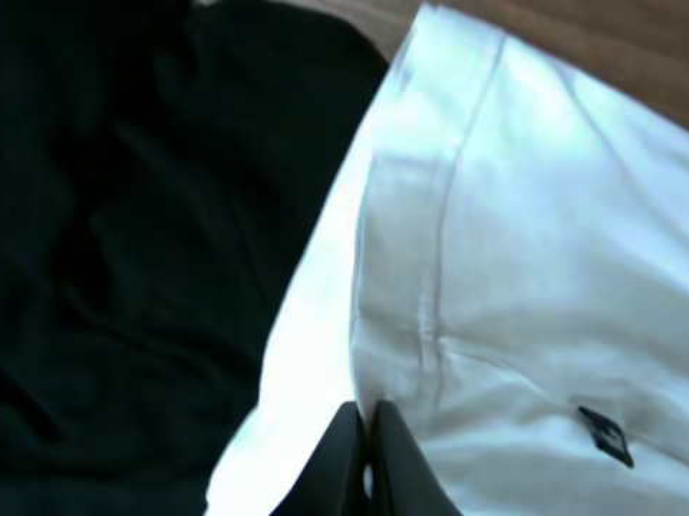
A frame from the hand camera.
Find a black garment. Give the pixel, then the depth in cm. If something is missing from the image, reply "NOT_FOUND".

[83, 245], 17.6 cm

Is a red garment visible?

No

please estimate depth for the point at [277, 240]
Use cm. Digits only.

17.4

